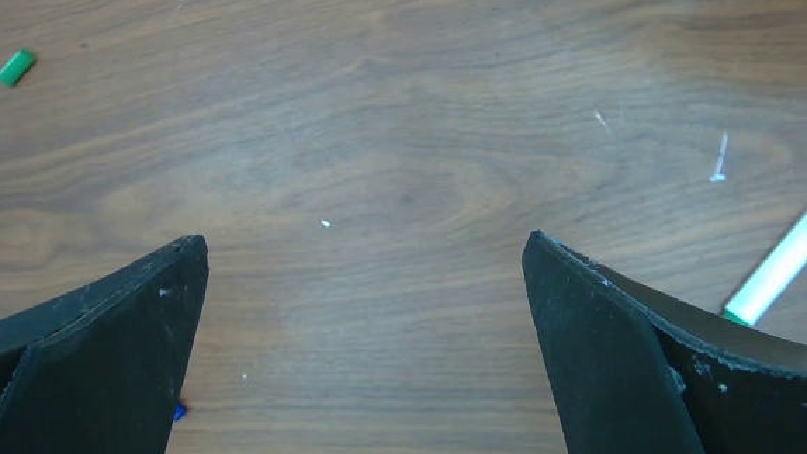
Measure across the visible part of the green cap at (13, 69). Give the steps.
Real size ~ 3.4 cm
Endpoints: (0, 83), (31, 52)
Size in the image = sqrt((31 - 0)**2 + (83 - 52)**2) = 44 px
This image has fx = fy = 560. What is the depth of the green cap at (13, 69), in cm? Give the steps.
Depth = focal length * real size / size in the image = 560 * 3.4 / 44 = 43.3 cm
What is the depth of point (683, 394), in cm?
7.5
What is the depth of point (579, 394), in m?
0.112
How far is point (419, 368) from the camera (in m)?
0.312
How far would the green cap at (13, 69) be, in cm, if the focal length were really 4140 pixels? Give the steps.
Depth = focal length * real size / size in the image = 4140 * 3.4 / 44 = 319.9 cm
